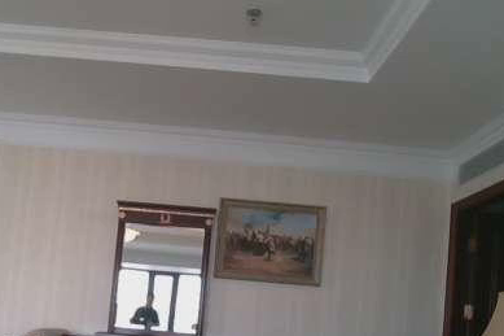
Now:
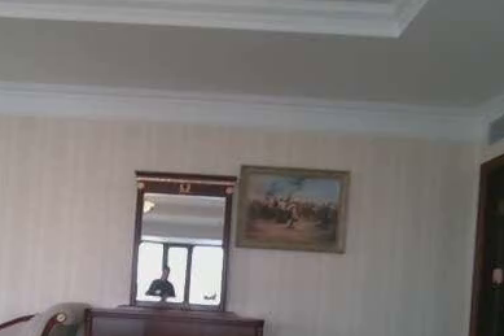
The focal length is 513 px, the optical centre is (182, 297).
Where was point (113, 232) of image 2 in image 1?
[94, 260]
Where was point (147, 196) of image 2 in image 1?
[128, 225]
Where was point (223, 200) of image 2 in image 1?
[202, 231]
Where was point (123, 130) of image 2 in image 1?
[107, 161]
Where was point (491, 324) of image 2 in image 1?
out of view
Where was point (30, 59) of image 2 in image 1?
[17, 91]
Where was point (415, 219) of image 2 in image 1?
[389, 255]
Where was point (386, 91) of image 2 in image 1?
[361, 132]
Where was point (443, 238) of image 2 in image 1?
[416, 273]
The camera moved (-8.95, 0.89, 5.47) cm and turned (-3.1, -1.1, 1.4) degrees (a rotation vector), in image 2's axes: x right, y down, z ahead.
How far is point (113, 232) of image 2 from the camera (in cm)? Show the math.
In image 1: (94, 260)
Lens distortion: small
With the camera's turn undone = (94, 260) rotated by (3.1, 1.1, -1.4) degrees = (102, 234)
Shift in x = 102 − 113 = -11 px
Pixels from centre = 102 − 182 = -80 px
Depth = (focal length × move right − pixels from centre × move ahead) / shift = (513 × (-8.95) − (-80) × 5.47) / (-11) = (-4591.35 − (-437.6)) / (-11) = -4153.75 / (-11) = 377.6 cm
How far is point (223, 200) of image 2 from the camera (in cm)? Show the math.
In image 1: (202, 231)
Lens distortion: small
With the camera's turn undone = (202, 231) rotated by (3.1, 1.1, -1.4) degrees = (210, 202)
Shift in x = 210 − 223 = -13 px
Pixels from centre = 210 − 182 = 28 px
Depth = (focal length × move right − pixels from centre × move ahead) / shift = (513 × (-8.95) − 28 × 5.47) / (-13) = (-4591.35 − 153.16) / (-13) = -4744.51 / (-13) = 365.0 cm
